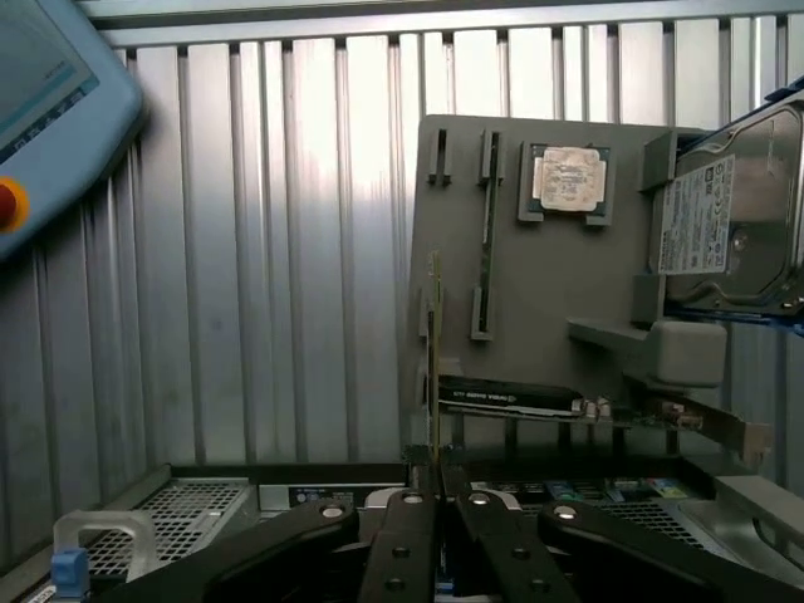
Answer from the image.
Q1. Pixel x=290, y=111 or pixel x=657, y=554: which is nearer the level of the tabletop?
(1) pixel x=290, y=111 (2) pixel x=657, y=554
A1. (1) pixel x=290, y=111

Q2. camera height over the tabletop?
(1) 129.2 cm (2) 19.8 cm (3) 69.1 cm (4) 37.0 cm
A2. (4) 37.0 cm

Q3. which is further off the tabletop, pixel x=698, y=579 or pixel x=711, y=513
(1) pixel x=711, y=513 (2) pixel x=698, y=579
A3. (2) pixel x=698, y=579

